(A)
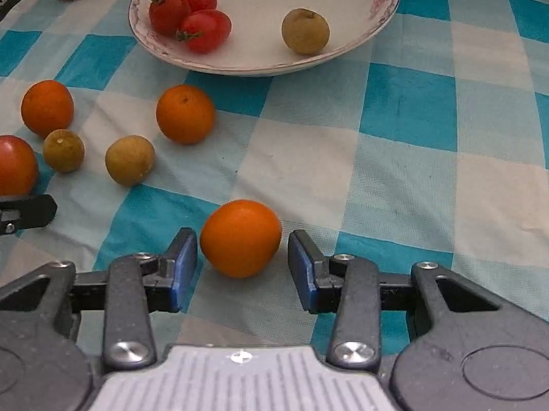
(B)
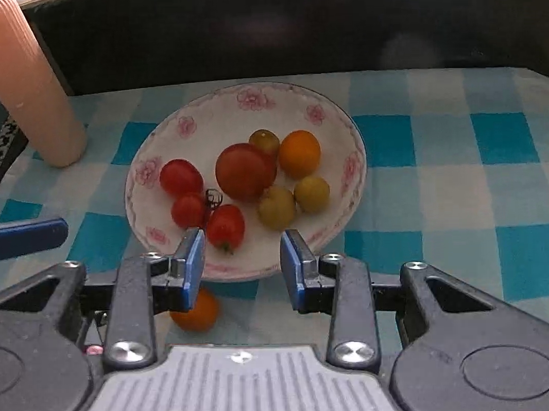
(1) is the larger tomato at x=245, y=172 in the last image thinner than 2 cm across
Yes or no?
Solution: no
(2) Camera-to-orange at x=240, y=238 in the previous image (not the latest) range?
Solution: It's roughly 13.0 cm from the lens.
